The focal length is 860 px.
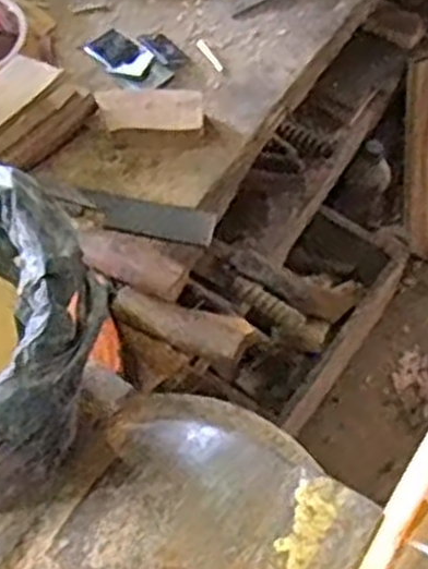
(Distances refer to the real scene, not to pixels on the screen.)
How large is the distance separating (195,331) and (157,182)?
151mm

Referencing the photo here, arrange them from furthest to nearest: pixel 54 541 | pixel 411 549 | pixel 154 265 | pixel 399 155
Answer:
pixel 399 155
pixel 154 265
pixel 54 541
pixel 411 549

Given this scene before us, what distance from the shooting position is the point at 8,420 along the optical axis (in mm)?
333

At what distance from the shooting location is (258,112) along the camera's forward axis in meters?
0.77

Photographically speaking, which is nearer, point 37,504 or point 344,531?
point 344,531

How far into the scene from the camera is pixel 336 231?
1.34 m

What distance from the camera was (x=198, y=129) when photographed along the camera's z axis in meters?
0.73

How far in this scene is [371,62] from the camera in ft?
4.23

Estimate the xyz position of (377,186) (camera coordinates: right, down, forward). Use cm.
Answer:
(26.4, -15.8, 137.9)

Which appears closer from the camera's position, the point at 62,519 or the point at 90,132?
the point at 62,519

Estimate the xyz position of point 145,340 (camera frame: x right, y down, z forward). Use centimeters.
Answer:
(-5.3, 4.4, 67.9)

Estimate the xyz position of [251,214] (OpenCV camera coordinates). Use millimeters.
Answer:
(51, -96, 1164)

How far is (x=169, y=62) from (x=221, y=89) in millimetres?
54

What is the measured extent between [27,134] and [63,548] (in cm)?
38.3

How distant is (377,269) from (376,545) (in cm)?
97.8

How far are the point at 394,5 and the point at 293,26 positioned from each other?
0.56 m

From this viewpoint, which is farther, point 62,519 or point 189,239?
point 189,239

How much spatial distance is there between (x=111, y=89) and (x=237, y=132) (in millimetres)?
117

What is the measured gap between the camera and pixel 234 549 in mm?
384

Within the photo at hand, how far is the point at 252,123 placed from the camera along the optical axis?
76.2cm

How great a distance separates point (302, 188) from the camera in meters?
1.18

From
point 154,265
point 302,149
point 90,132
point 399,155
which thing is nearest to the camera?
point 154,265

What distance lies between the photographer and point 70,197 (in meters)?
0.72
